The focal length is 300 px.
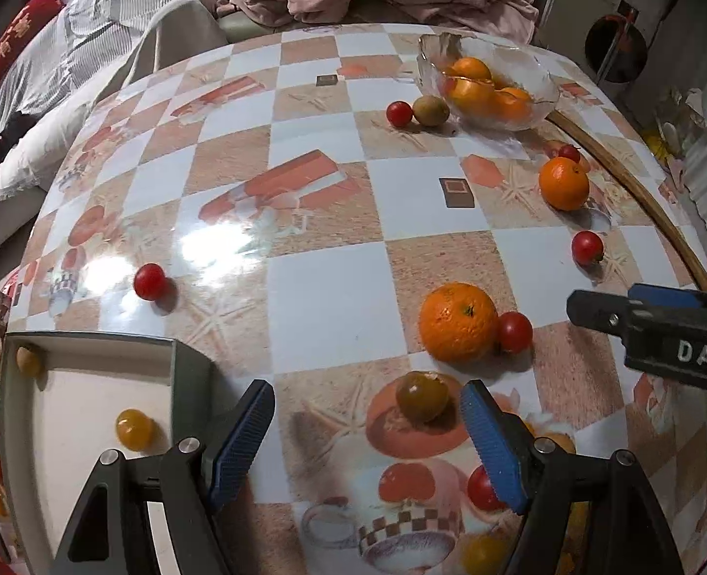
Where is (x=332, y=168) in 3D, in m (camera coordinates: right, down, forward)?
(-0.014, -0.078, 0.188)

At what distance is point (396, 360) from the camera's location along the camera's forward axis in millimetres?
139

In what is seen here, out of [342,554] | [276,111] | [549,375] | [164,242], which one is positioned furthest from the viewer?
[276,111]

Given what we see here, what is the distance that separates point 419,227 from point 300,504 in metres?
0.158

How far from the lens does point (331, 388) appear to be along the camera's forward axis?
135 millimetres

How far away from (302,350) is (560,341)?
0.140 metres

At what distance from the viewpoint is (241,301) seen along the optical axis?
0.153m

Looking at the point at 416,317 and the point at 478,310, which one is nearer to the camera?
the point at 478,310

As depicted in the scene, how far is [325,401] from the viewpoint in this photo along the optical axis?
0.133 m

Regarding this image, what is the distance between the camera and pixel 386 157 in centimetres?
19.1

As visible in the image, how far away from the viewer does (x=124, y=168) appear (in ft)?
0.689

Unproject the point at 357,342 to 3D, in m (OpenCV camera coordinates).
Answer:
(0.002, 0.026, 0.143)

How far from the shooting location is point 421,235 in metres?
0.166

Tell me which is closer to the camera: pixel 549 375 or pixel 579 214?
pixel 549 375

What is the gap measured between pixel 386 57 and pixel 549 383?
0.336 m

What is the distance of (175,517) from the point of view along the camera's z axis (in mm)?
43

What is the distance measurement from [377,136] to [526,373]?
0.182 metres

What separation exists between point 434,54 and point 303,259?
232 mm

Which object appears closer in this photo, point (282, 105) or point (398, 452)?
point (398, 452)

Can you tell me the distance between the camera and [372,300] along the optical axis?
15.2cm

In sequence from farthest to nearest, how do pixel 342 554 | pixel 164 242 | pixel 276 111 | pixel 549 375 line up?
1. pixel 276 111
2. pixel 164 242
3. pixel 549 375
4. pixel 342 554

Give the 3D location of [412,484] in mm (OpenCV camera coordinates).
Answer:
(26, 90, 115)

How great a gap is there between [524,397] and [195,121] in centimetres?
33.3
